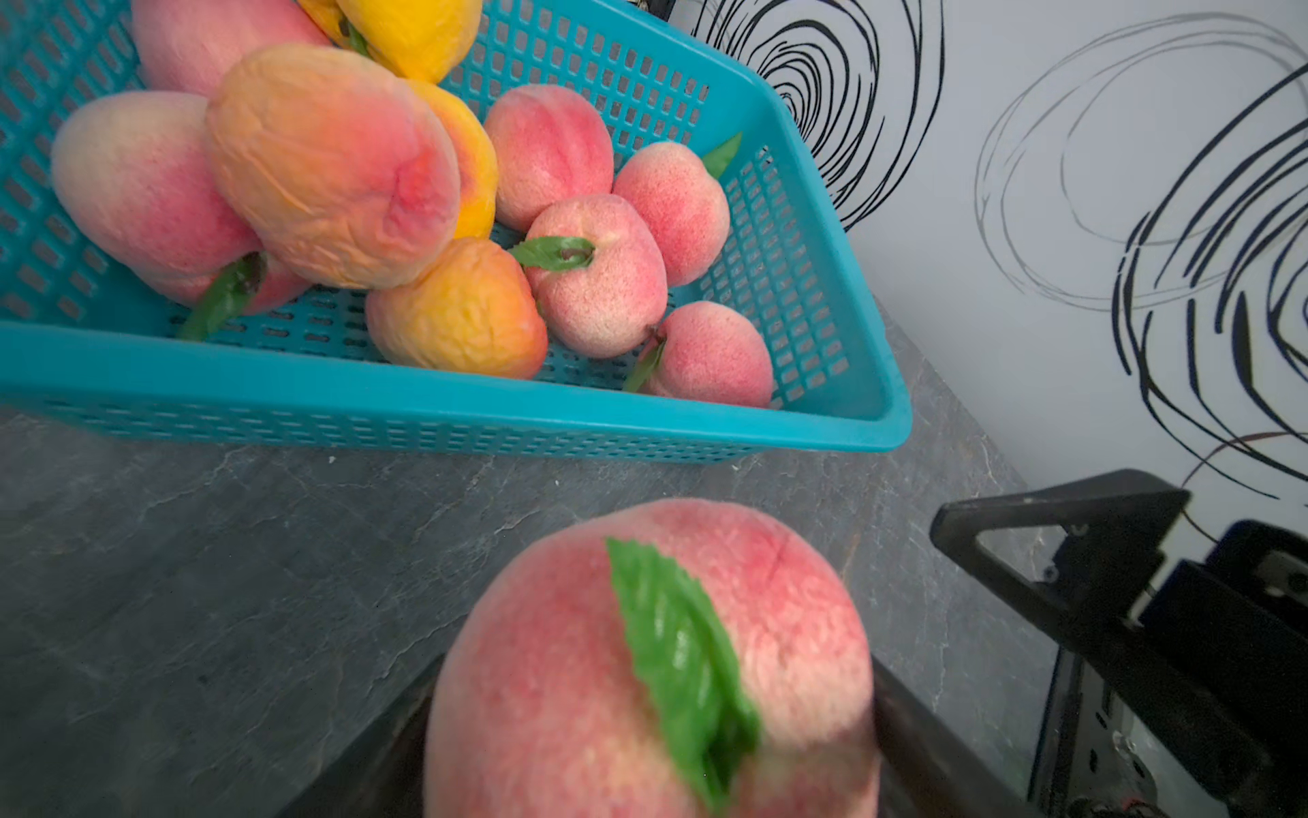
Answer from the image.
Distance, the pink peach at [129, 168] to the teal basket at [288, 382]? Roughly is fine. Roughly 4 inches in a straight line.
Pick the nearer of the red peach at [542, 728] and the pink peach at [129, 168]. It looks like the red peach is nearer.
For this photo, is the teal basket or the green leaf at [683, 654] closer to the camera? Going with the green leaf.
